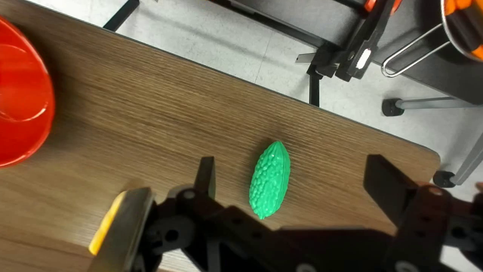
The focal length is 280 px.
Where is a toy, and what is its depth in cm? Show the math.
Location: (270, 180)
Edge pixels: (252, 175), (288, 184)
Size in pixels = √((288 - 252)² + (184 - 175)²) = 37 px
Physical size ≈ 4.4 cm
Depth = focal length × physical size / size in pixels = 280 × 4.4 / 37 = 33.3 cm
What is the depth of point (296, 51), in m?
1.011
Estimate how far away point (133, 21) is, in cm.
96.5
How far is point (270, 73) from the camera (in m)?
1.030
